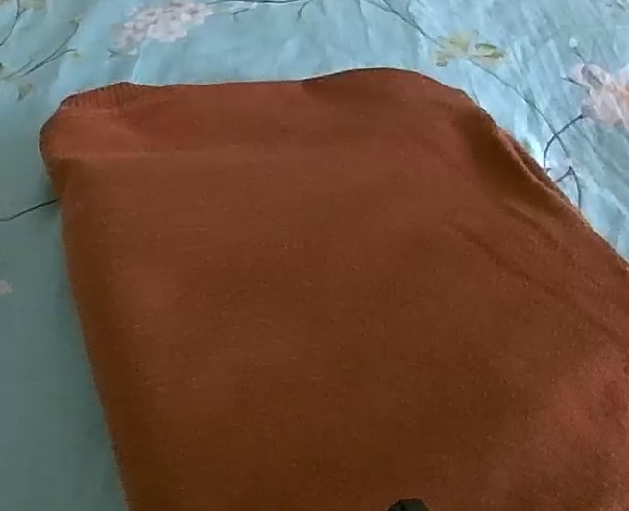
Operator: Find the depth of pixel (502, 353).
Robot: 20.8 centimeters
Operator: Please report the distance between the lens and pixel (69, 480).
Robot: 19.7 centimeters
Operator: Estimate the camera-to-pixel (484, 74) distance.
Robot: 42.7 centimeters
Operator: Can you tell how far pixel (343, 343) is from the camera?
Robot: 20.6 centimeters
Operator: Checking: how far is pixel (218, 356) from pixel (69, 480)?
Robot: 7.6 centimeters
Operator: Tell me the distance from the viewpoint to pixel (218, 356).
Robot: 19.7 centimeters
